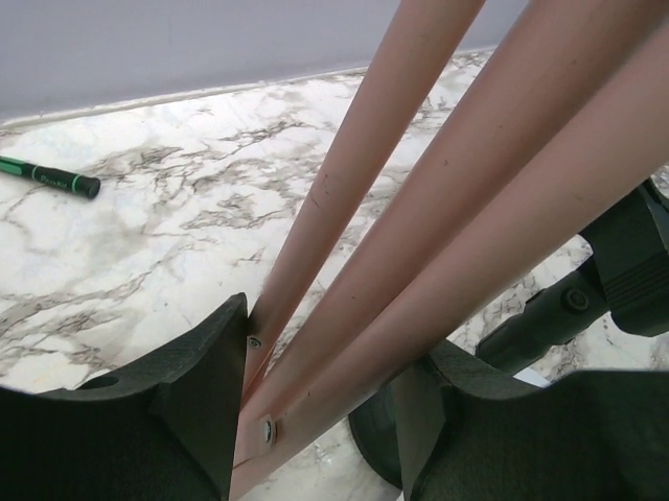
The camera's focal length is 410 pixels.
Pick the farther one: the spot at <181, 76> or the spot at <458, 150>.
The spot at <181, 76>.
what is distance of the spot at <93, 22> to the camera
About 367 mm.
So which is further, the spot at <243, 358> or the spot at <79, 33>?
The spot at <79, 33>.
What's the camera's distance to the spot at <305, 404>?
About 119 mm.
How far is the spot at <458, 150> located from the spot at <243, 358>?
About 94 mm.
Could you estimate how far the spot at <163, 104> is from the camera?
About 440 mm.
